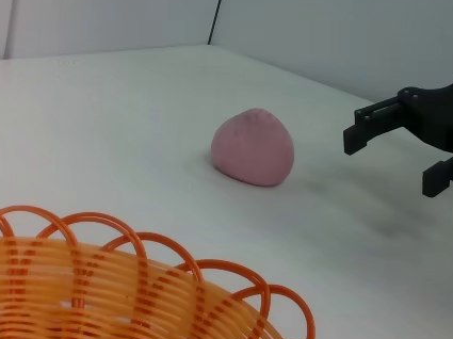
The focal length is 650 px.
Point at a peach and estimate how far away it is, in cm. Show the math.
Location: (254, 147)
Edges: (217, 131), (293, 161)
Span in the image = √((293 − 217)² + (161 − 131)²) = 82 px
Physical span ≈ 6.3 cm
Distance = focal length × physical span / span in the image = 650 × 6.3 / 82 = 49.9 cm
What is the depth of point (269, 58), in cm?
92.3
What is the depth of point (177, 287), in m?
0.28
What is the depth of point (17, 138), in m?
0.46
